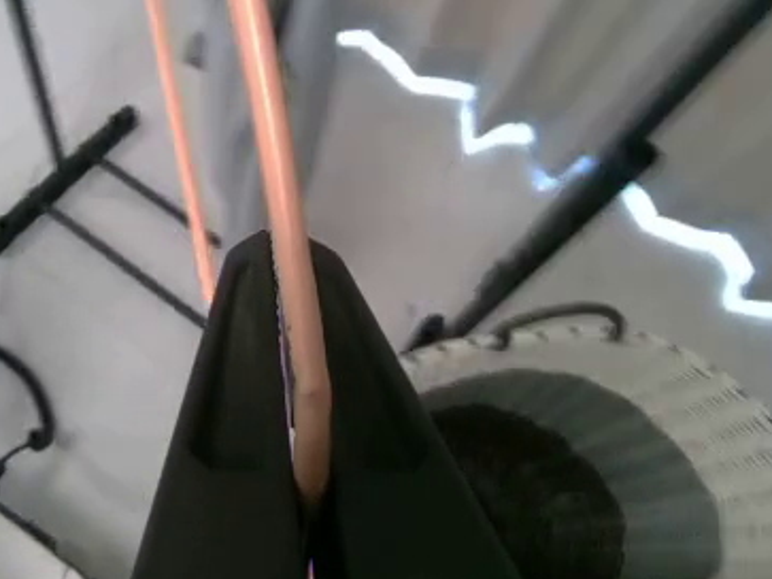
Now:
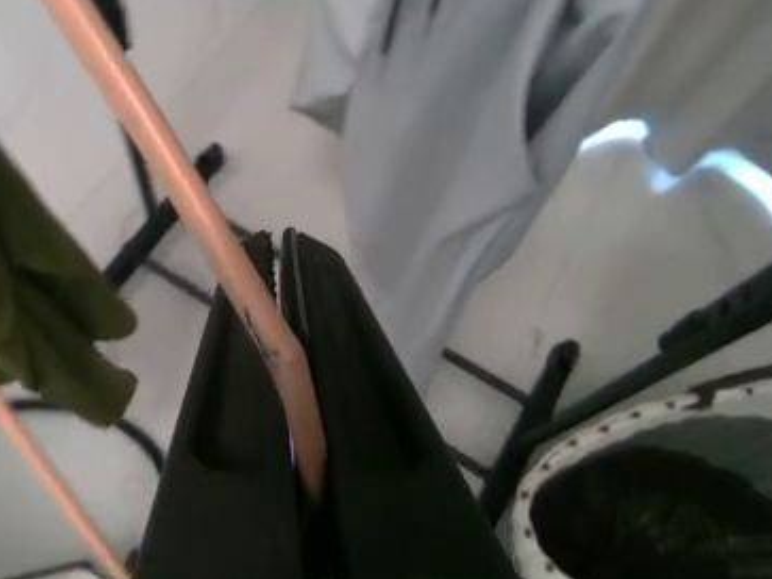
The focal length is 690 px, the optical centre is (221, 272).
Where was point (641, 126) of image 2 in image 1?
[527, 131]
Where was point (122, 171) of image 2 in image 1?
[38, 123]
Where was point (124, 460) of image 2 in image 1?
[5, 391]
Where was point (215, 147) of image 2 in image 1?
[128, 109]
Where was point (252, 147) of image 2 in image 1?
[165, 113]
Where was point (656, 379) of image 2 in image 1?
[469, 324]
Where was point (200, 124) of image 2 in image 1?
[119, 87]
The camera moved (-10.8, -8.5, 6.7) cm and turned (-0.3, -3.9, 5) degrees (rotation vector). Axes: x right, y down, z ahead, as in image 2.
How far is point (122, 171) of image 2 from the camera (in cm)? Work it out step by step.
Same point in image 1: (38, 123)
Lens distortion: small
With the camera's turn undone = (38, 123) rotated by (0.3, 3.9, -5) degrees = (75, 136)
Disparity in x = 75 - 122 = -47 px
Pixels from centre = 75 - 221 = -146 px
Depth = (focal length × move right - pixels from centre × move ahead) / disparity = (690 × (-10.8) - (-146) × 6.7) / (-47) = (-7452 - (-978.2)) / (-47) = -6473.8 / (-47) = 137.7 cm
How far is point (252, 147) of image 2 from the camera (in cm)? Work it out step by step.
Same point in image 1: (165, 113)
Lens distortion: small
With the camera's turn undone = (165, 113) rotated by (0.3, 3.9, -5) degrees = (198, 113)
Disparity in x = 198 - 252 = -54 px
Pixels from centre = 198 - 221 = -23 px
Depth = (focal length × move right - pixels from centre × move ahead) / disparity = (690 × (-10.8) - (-23) × 6.7) / (-54) = (-7452 - (-154.1)) / (-54) = -7297.9 / (-54) = 135.1 cm
